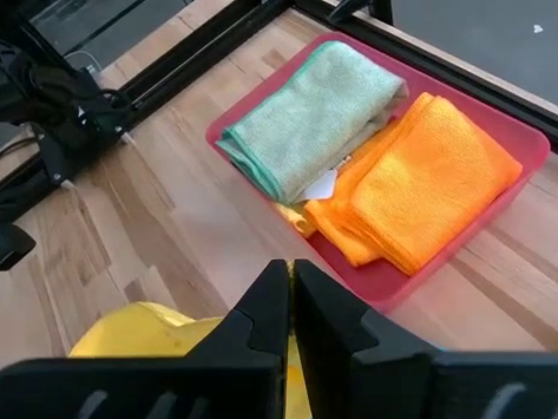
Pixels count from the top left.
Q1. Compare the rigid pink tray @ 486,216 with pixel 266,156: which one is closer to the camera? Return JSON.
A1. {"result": "rigid pink tray @ 486,216"}

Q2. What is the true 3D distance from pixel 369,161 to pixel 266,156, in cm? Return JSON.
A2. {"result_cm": 9.7}

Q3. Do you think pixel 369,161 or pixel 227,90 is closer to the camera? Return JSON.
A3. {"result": "pixel 369,161"}

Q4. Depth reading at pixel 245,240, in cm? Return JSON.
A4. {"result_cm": 39.9}

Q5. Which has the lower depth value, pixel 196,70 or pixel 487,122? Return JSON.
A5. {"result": "pixel 487,122"}

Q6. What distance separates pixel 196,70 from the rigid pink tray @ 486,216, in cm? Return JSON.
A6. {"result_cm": 42.4}

